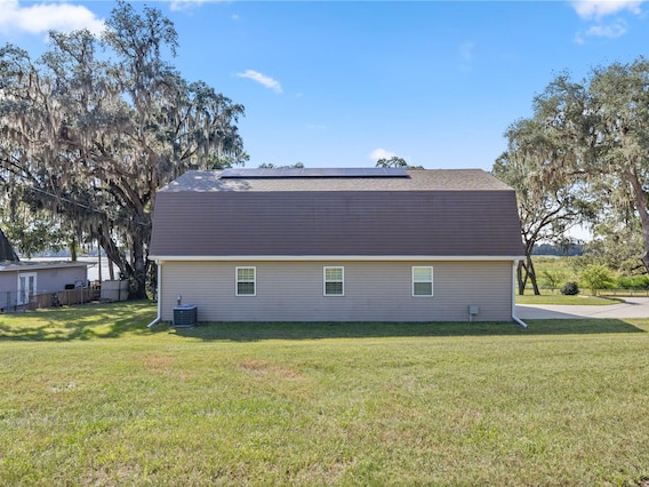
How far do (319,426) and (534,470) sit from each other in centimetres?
221

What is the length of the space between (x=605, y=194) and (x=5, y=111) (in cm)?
3054

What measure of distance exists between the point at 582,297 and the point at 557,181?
20.0 feet

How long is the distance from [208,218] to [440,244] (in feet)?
25.1

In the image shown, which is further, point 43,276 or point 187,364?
point 43,276

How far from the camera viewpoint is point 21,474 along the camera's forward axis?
4270mm

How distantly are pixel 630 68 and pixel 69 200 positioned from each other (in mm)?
27693

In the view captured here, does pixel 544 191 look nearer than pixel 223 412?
No

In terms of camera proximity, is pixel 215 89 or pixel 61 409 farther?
pixel 215 89

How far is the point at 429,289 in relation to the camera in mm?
14751

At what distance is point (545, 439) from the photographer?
489 cm

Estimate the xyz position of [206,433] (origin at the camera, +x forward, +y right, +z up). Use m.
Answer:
(5.01, -1.30, -2.08)

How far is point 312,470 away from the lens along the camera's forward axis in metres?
4.32

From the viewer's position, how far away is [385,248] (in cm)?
1462

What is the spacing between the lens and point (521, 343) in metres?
9.68

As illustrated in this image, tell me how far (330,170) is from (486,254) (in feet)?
24.0

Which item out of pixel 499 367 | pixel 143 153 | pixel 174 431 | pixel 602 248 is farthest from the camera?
pixel 602 248

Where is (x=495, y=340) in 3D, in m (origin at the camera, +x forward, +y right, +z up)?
(10.68, 3.98, -2.25)

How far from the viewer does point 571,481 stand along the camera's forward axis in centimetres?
414

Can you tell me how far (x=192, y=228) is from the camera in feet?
49.6

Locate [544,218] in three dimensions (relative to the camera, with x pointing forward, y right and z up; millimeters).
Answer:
(29865, 14334, 1598)

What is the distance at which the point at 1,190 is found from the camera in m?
22.4

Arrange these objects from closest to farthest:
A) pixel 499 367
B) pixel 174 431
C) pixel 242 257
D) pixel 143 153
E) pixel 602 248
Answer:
pixel 174 431 < pixel 499 367 < pixel 242 257 < pixel 143 153 < pixel 602 248
